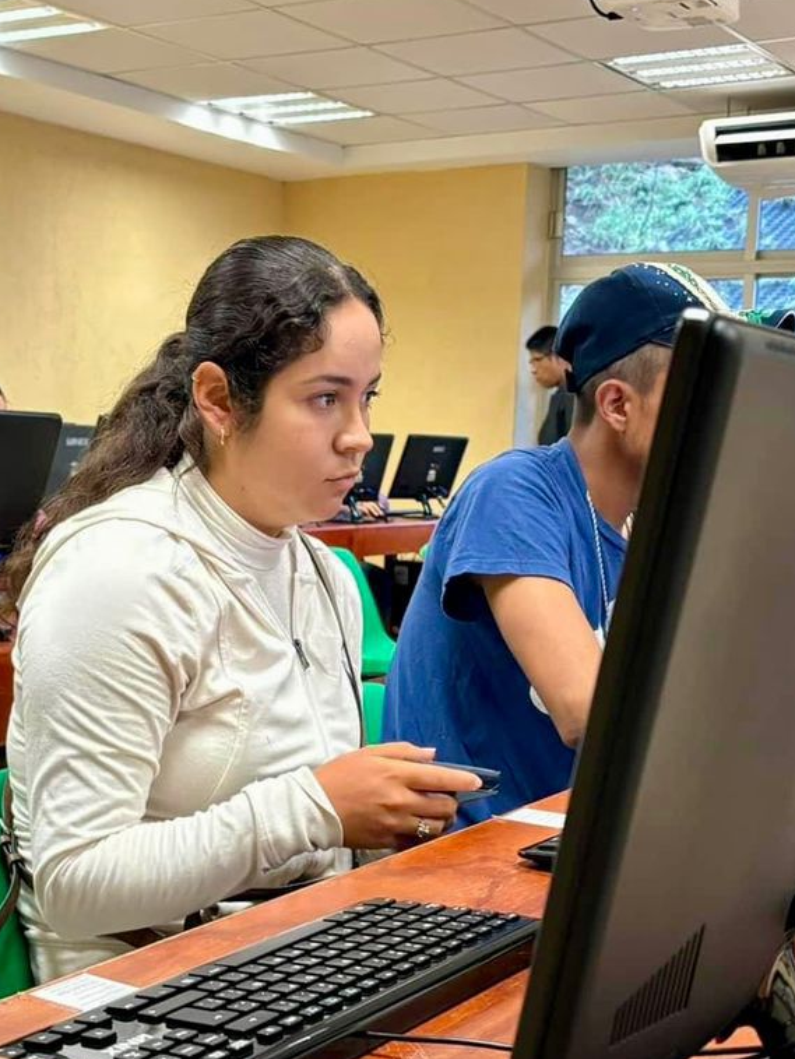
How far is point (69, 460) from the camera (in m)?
4.266
